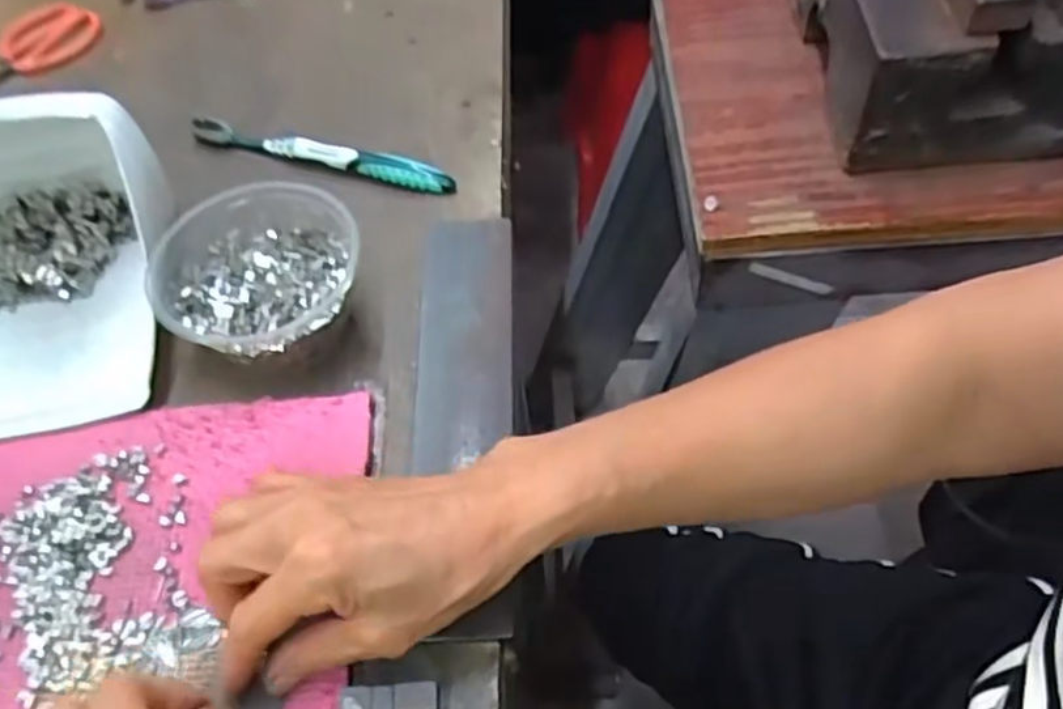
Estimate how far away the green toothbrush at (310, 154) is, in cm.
51.9
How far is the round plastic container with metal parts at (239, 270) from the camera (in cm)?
44.0
